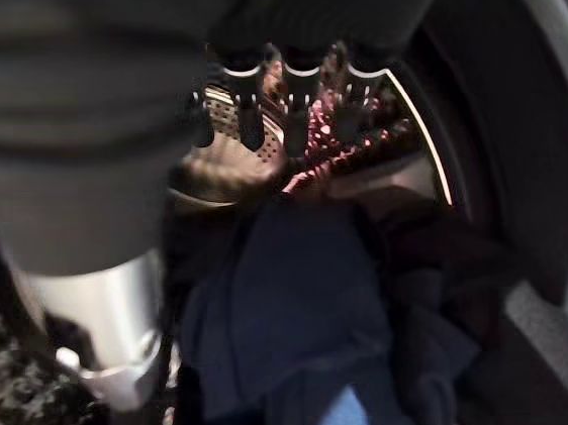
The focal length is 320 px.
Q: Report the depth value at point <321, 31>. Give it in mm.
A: 73 mm
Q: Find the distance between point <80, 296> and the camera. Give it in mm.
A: 71 mm
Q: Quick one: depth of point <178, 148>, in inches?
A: 2.5 in
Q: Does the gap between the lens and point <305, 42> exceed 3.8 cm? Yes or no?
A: yes
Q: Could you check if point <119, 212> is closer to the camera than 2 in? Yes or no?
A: no
